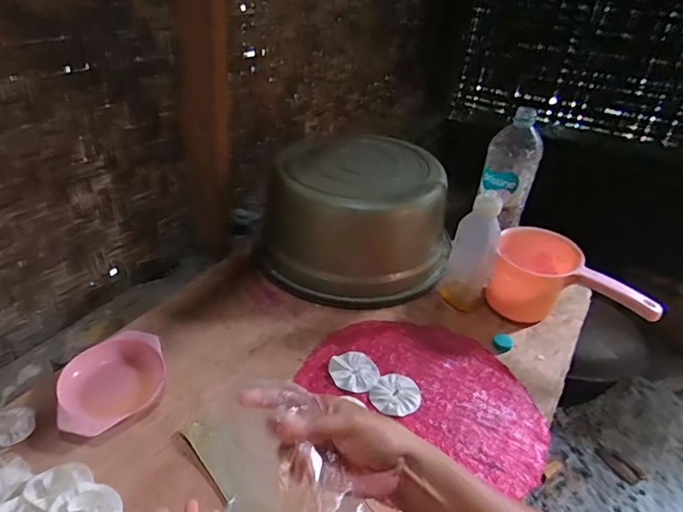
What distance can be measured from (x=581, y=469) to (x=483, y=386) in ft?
4.224

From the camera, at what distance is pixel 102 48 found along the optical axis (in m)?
0.749

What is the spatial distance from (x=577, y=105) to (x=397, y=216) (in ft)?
4.347

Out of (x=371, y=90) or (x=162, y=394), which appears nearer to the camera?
(x=162, y=394)

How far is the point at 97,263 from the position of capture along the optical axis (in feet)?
2.953

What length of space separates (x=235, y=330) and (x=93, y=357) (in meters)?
0.229

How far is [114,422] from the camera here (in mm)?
622

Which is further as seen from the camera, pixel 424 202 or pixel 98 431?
pixel 424 202

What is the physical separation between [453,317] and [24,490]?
0.714 meters

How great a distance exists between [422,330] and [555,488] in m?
1.218

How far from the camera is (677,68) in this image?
5.404 ft

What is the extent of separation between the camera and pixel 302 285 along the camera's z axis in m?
0.890

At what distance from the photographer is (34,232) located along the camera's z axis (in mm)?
775

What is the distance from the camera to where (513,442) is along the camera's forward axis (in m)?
0.663

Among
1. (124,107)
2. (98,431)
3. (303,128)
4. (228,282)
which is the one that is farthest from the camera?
(303,128)

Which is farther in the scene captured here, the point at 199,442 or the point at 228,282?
the point at 228,282

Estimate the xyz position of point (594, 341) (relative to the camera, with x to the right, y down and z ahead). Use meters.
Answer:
(0.781, 0.269, 1.542)

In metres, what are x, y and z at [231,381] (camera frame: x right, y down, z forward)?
(-0.174, 0.196, 0.719)

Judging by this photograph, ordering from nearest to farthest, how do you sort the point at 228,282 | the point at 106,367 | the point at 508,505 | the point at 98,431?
the point at 508,505 < the point at 98,431 < the point at 106,367 < the point at 228,282

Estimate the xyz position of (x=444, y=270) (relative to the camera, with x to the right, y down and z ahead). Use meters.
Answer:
(0.193, 0.030, 0.924)

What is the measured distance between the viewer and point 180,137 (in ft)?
3.122

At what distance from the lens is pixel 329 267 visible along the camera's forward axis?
3.267ft

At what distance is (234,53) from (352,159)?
0.331m
